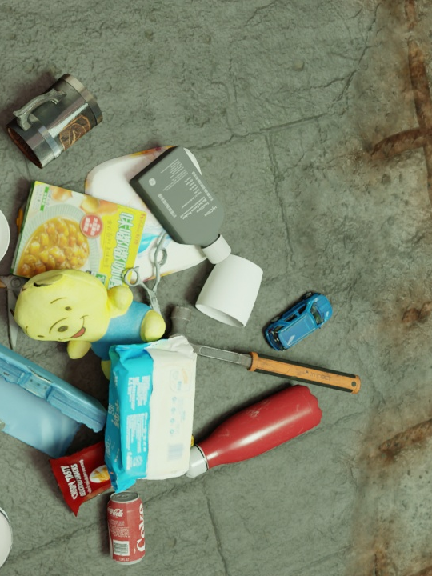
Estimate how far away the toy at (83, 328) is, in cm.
100.5
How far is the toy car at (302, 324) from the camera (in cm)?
117.3
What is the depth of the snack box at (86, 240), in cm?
102.8
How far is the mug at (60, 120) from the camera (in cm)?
97.6
